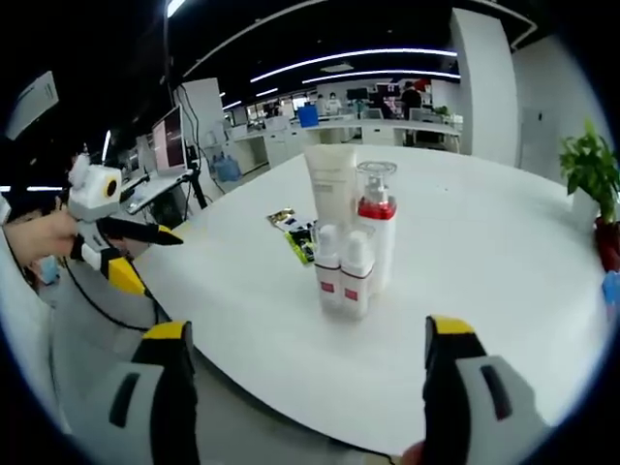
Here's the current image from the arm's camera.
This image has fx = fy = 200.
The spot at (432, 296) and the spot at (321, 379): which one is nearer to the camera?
spot at (321, 379)
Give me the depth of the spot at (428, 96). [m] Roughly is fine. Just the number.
3.65
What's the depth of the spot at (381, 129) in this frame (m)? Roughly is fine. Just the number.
2.01
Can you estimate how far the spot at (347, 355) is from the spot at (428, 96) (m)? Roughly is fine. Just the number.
5.82
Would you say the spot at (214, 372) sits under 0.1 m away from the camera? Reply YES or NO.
NO
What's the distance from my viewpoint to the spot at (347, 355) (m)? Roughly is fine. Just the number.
0.19
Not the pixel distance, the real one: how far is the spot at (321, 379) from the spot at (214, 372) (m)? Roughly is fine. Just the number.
0.13
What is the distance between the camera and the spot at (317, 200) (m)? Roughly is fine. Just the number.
0.23
